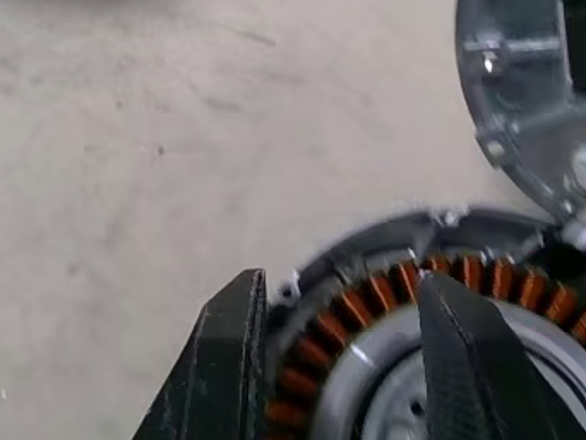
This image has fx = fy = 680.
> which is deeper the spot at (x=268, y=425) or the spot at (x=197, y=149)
the spot at (x=197, y=149)
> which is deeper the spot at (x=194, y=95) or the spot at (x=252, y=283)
the spot at (x=194, y=95)
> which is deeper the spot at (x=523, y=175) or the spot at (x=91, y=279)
the spot at (x=91, y=279)
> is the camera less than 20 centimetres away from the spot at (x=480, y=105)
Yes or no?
yes
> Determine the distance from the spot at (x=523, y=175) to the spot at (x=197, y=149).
approximately 7.4 centimetres
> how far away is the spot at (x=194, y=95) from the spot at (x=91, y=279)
approximately 5.2 centimetres
